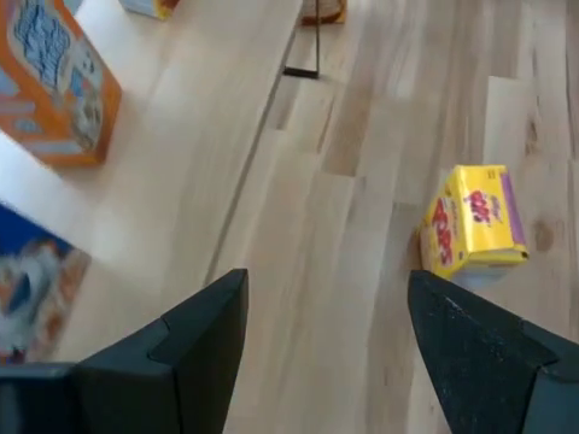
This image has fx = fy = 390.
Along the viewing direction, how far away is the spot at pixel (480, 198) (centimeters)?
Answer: Around 27.1 cm
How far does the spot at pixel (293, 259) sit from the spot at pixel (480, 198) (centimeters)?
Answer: Around 18.9 cm
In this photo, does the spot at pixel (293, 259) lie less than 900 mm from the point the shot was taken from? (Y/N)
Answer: Y
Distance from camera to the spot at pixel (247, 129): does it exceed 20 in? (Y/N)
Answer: N
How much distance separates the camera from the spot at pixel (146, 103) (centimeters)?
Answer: Around 30.1 cm
